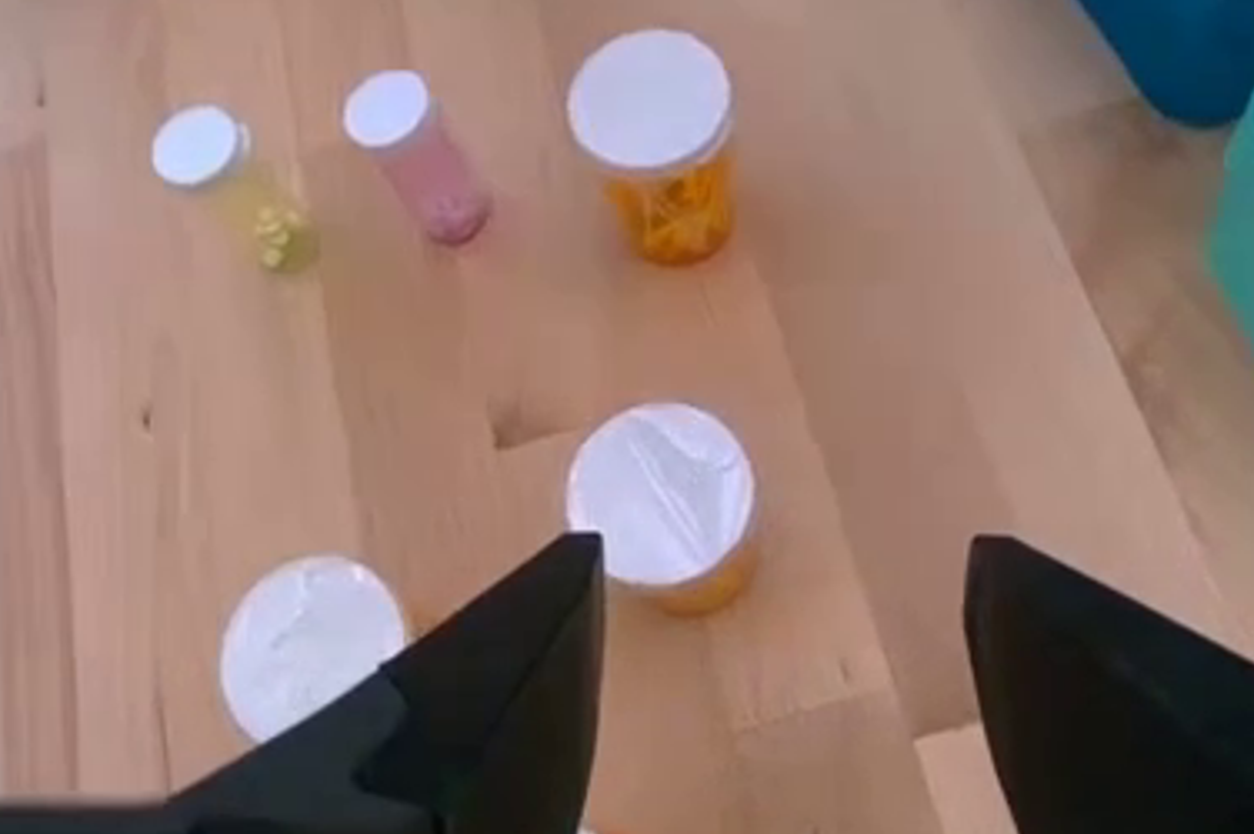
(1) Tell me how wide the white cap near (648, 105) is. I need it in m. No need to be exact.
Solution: Around 0.04 metres.
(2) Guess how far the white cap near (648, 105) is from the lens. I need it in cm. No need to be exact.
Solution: Around 30 centimetres.
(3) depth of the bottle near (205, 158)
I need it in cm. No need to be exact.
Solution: Around 31 centimetres.
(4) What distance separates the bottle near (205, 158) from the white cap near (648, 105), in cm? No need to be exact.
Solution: Around 13 centimetres.
